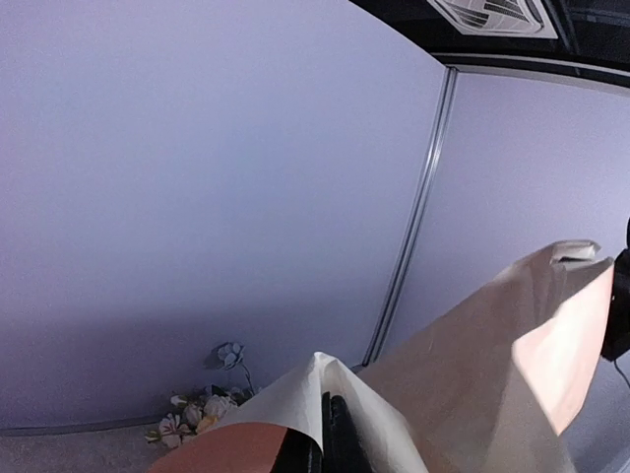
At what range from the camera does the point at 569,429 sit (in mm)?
588

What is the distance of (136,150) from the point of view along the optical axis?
1.572 feet

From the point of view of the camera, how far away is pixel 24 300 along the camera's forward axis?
1.362 ft

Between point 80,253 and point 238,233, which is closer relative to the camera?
point 80,253

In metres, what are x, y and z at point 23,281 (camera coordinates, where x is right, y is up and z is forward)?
(-0.460, -0.069, 0.408)

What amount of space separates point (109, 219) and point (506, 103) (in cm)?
91.4

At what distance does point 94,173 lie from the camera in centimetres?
44.7

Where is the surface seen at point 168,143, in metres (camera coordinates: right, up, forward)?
(-0.234, 0.149, 0.508)

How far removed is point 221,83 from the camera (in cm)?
53.0

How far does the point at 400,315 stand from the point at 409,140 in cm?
51.2

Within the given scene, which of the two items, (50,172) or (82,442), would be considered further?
(82,442)

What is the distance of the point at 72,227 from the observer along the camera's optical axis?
0.45m

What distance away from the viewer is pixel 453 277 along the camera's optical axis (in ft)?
2.89

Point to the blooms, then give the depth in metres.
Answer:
[197,414], 0.596 metres

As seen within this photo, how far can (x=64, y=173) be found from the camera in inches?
16.39

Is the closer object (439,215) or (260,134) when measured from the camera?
(260,134)

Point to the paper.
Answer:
(491,365)

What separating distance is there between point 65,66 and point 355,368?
105.0cm

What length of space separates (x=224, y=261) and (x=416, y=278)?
576 millimetres
